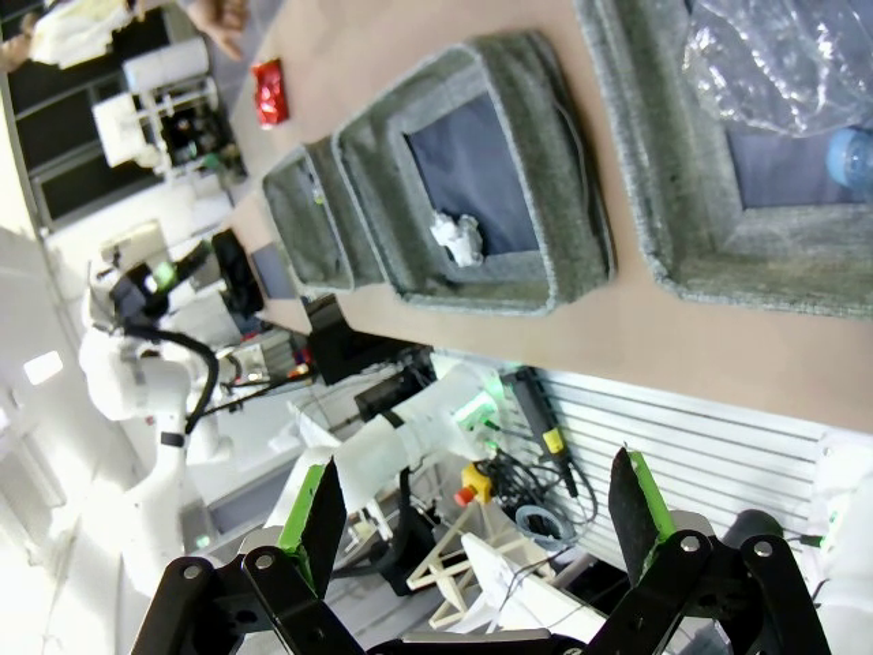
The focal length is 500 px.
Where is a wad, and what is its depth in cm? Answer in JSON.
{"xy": [457, 236], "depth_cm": 52.8}
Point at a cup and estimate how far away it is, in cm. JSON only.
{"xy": [778, 62], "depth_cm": 20.3}
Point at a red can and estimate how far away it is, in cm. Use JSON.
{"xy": [269, 92], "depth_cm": 76.9}
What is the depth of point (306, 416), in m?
2.475
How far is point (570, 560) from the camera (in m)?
1.278
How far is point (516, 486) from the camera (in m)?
0.993
